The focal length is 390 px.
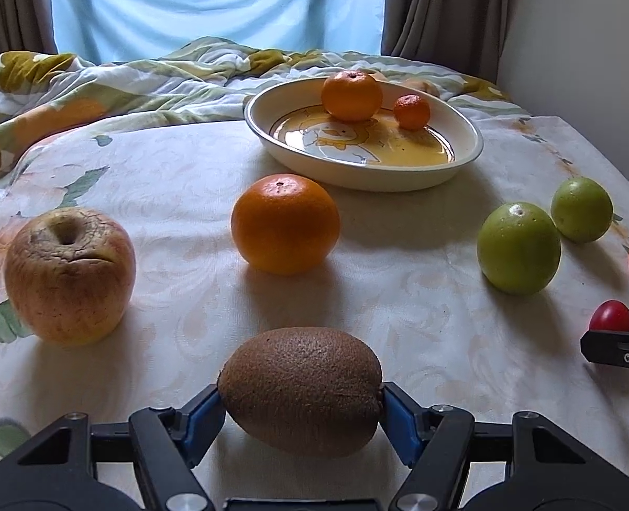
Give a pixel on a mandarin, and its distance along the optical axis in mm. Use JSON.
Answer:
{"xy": [351, 96], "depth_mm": 328}

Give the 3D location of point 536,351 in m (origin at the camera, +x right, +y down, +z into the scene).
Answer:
(0.122, 0.049, 0.185)

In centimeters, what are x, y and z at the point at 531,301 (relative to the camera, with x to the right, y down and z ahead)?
(13.3, 2.4, 21.1)

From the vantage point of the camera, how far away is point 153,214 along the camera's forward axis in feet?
0.82

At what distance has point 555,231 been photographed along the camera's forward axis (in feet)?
0.65

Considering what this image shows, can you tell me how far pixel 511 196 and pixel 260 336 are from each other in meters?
0.26

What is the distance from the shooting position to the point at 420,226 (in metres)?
0.25

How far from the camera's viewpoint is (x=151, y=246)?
9.01 inches

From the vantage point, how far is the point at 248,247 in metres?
0.19

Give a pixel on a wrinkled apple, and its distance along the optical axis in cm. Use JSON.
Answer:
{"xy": [69, 275], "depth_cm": 14.0}

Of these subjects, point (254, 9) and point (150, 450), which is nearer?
point (150, 450)

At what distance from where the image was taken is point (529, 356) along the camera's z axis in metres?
0.18

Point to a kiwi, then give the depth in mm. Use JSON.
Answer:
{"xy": [301, 390], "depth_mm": 115}

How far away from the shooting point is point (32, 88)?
75.5 cm

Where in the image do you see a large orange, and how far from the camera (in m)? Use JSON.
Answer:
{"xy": [285, 223], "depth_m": 0.190}

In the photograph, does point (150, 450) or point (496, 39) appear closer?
point (150, 450)

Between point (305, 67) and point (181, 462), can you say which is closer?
point (181, 462)

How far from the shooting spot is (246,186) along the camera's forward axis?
276 mm

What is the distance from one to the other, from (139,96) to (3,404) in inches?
32.99

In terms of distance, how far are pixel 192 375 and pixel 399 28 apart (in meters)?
1.49

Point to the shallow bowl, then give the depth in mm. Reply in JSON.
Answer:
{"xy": [355, 176], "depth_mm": 247}

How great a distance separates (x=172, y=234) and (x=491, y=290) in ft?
0.65
